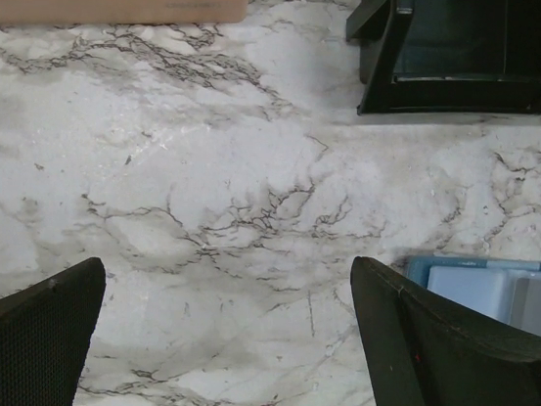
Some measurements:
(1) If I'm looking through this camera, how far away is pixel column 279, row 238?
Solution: Approx. 28.1 centimetres.
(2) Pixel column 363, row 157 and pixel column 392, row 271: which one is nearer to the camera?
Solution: Pixel column 392, row 271.
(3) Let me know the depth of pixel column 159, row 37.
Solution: Approx. 26.3 centimetres.
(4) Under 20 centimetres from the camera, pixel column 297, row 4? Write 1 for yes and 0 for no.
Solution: 0
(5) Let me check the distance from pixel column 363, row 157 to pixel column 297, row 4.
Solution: Approx. 10.7 centimetres.
